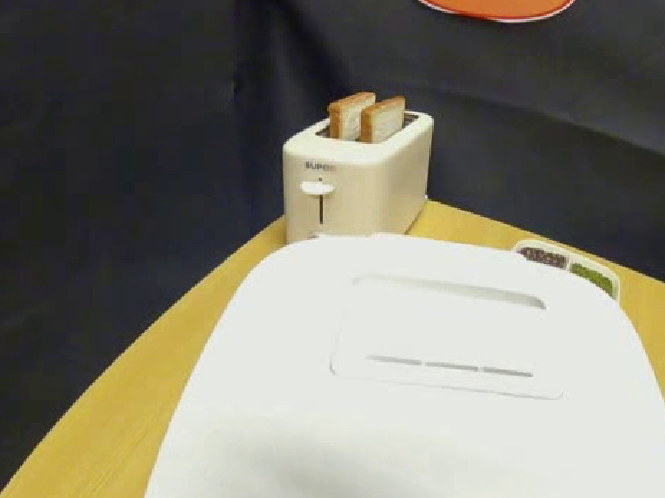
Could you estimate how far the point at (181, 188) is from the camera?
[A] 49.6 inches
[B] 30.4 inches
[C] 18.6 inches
[B]
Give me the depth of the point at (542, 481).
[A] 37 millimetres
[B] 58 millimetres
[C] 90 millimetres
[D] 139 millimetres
[D]
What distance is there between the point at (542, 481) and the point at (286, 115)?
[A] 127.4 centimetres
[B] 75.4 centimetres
[B]
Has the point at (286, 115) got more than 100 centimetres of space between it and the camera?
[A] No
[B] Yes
[A]
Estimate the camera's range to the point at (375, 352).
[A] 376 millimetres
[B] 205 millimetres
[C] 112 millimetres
[B]
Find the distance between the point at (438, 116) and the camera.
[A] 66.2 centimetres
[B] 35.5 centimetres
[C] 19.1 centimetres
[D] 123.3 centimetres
[A]
